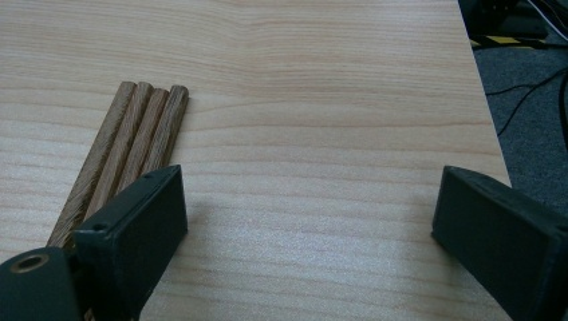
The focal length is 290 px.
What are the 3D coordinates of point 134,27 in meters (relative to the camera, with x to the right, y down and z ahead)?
(-0.076, -0.068, 0.148)

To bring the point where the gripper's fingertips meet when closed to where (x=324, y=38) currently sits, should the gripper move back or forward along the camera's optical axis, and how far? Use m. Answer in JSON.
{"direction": "forward", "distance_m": 0.031}

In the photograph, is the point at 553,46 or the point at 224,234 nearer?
the point at 224,234

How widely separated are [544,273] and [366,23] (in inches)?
5.20

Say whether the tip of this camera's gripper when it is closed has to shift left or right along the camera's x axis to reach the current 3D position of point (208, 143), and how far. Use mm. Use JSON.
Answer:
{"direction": "left", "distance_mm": 38}

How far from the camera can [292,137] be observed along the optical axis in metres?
0.12

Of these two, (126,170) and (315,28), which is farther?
(315,28)

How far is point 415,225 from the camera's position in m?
0.10

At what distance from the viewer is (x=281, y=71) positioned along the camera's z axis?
133mm

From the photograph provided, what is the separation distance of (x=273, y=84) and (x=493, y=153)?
0.306 ft

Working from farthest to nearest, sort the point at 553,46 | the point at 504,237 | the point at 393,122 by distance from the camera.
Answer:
the point at 553,46 > the point at 393,122 > the point at 504,237

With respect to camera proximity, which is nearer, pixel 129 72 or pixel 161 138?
pixel 161 138

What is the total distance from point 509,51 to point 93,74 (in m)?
1.21

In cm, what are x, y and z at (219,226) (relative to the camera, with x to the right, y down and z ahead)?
(-2.2, 2.3, 10.0)

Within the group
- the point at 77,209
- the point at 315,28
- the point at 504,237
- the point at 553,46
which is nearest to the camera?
the point at 504,237

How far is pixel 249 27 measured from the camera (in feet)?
0.48

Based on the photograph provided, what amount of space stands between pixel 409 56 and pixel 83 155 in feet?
0.48

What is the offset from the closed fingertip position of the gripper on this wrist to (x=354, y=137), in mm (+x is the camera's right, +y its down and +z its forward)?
(20, -16, 4)

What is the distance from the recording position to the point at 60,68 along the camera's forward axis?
0.444 feet

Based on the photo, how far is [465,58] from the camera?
0.448 ft

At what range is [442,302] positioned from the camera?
89 mm

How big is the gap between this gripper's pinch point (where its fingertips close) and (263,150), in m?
0.02

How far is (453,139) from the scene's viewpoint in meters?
0.12

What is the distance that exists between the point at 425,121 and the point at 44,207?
14.9 cm

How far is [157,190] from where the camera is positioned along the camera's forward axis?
0.07 meters

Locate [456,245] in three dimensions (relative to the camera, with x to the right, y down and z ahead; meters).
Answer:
(0.046, 0.023, 0.077)
